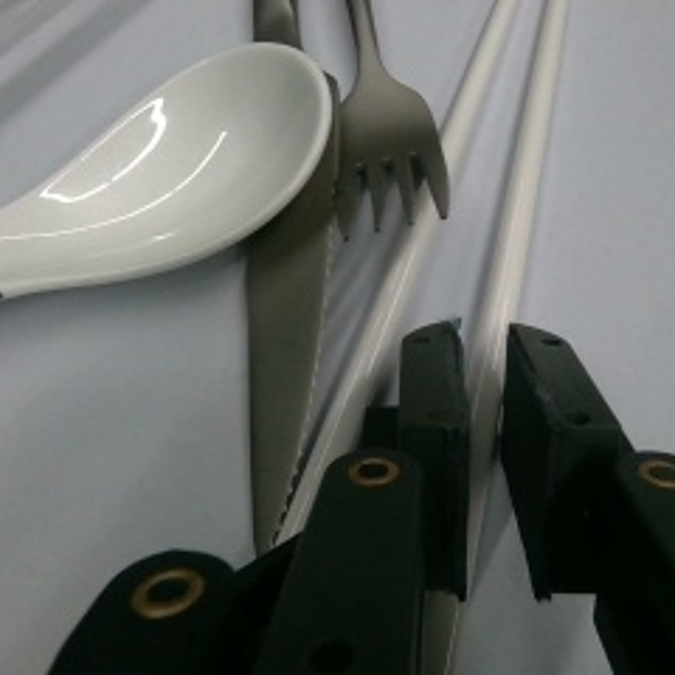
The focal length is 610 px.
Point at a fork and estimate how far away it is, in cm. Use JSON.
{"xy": [389, 125], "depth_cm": 14.1}
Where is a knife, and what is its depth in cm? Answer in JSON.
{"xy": [293, 243], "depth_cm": 12.2}
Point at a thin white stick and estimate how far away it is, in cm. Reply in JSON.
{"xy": [372, 361], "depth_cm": 11.6}
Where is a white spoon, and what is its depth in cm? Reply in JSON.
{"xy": [198, 164], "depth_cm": 11.8}
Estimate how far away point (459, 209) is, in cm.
13.5
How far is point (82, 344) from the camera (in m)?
0.116
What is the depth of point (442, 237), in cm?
13.2
